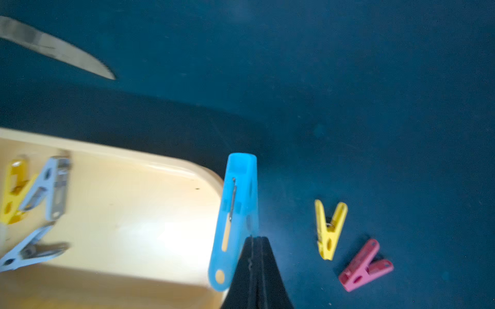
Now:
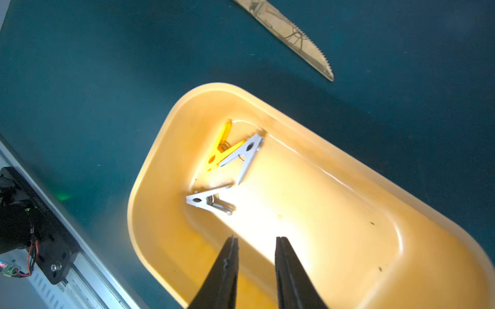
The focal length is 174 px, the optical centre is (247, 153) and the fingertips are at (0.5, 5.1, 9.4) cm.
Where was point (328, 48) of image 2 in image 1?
[99, 49]
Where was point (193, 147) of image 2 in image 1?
out of view
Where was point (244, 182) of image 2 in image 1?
[67, 211]
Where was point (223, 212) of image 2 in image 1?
[54, 256]
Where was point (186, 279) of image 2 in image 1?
out of view
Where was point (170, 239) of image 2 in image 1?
out of view
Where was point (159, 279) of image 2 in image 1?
out of view
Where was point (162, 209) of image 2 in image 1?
out of view
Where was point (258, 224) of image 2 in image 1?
[99, 246]
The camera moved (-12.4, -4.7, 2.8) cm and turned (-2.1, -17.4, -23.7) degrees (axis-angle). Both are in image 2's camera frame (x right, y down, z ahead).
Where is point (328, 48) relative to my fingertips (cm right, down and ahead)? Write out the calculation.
Same point in image 1: (99, 49)
Lens distortion: small
Without the rotation = (99, 49) rotated by (2.1, 17.4, 23.7) degrees = (215, 21)
Shift in x = 215 - 328 = -113 px
Pixels from centre = 215 - 247 = -32 px
Depth = (focal length · move right - pixels from centre · move ahead) / shift = (174 · (-12.4) - (-32) · 2.8) / (-113) = (-2157.6 - (-89.6)) / (-113) = -2068 / (-113) = 18.3 cm
Right of the camera ≈ 8.5 cm
Down from the camera ≈ -10.3 cm
Offset = (right, down, depth) - fingertips = (8.5, -10.3, 18.3) - (0.5, 5.1, 9.4) = (8.0, -15.4, 8.9) cm
Between the fingers? no
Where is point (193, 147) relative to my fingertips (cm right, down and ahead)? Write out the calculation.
Same point in image 1: out of view, so can't triangulate
Depth ≈ 18.6 cm
Right of the camera = (x - centre x) · depth / focal length = (193 - 247) · 18.6 / 174 = -5.8 cm
Down from the camera = (y - centre y) · depth / focal length = (147 - 153) · 18.6 / 174 = -0.6 cm
Offset = (right, down, depth) - fingertips = (-5.8, -0.6, 18.6) - (0.5, 5.1, 9.4) = (-6.3, -5.7, 9.2) cm
Between the fingers? no
